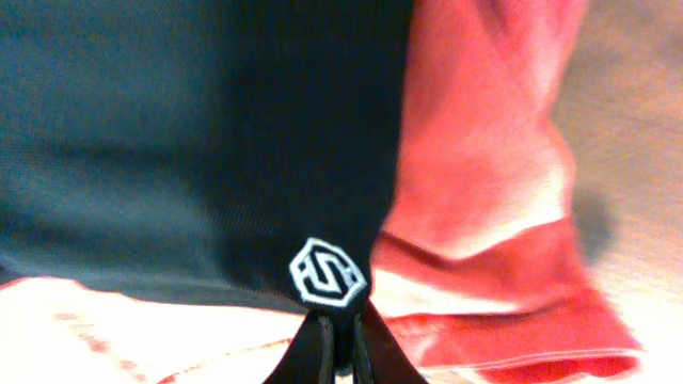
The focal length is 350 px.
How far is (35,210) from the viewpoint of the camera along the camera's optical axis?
0.298 ft

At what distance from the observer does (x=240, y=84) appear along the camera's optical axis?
0.262 feet

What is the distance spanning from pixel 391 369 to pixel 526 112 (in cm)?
6.9

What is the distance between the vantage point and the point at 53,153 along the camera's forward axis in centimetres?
8.6

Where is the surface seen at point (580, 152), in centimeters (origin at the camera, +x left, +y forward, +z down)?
(-7.3, 10.6, -1.2)

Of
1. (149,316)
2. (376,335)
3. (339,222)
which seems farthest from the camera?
(149,316)

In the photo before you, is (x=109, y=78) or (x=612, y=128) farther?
(x=612, y=128)

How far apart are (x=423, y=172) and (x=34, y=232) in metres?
0.106

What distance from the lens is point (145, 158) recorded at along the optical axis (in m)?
0.088

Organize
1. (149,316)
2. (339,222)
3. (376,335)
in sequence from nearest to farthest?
(376,335) → (339,222) → (149,316)

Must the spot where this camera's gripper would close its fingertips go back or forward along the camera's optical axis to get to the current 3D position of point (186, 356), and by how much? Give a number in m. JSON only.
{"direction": "forward", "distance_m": 0.027}

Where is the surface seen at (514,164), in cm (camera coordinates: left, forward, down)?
(-4.5, 9.1, -0.7)

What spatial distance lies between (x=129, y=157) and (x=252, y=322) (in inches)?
2.57

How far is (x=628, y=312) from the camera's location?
0.444ft

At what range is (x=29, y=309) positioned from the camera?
0.367 feet

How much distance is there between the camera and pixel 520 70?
83mm

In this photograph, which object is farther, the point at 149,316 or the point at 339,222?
the point at 149,316

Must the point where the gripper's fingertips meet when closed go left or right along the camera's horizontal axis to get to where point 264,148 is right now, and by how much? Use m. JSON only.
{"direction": "left", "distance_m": 0.019}

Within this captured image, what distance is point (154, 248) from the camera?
96 millimetres

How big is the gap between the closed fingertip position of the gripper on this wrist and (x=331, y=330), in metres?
0.017

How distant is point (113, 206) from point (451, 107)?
0.091 meters

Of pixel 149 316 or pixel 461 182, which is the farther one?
pixel 149 316

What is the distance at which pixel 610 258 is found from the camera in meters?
0.124

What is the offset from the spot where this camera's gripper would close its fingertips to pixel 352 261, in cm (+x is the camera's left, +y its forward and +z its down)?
(-0.3, 0.1, -1.4)

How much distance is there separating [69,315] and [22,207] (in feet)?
0.142

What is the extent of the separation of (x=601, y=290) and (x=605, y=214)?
0.113ft

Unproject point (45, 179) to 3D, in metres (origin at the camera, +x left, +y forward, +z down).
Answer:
(0.076, 0.088, -0.003)
